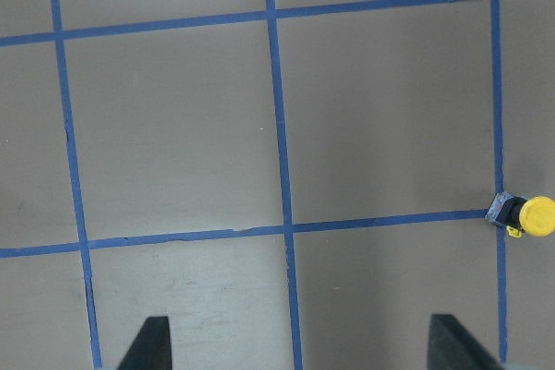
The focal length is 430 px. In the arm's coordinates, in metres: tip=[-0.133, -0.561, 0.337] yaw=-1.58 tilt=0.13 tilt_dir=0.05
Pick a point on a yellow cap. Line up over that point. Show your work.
Yellow cap: at (537, 212)
Spot straight below the gripper: (287, 231)
Gap right in the picture ≈ 0.240 m
Gap up in the picture ≈ 0.024 m
Picture right, in the arm's axes = (cos(yaw), sin(yaw)) = (cos(-1.58), sin(-1.58)) = (-0.009, -1.000)
Picture up, in the arm's axes = (-sin(yaw), cos(yaw)) = (1.000, -0.009)
Move = gap right × picture right + gap up × picture up = 0.240 × (-0.009, -1.000) + 0.024 × (1.000, -0.009) = (0.022, -0.240) m
Goal = tip + move = (-0.133, -0.561) + (0.022, -0.240) = (-0.111, -0.801) m
Distance to move = √(0.022² + (-0.240)²) = 0.241 m
Already lined up (within 0.02 m)? 0.241 ≥ 0.02, so no
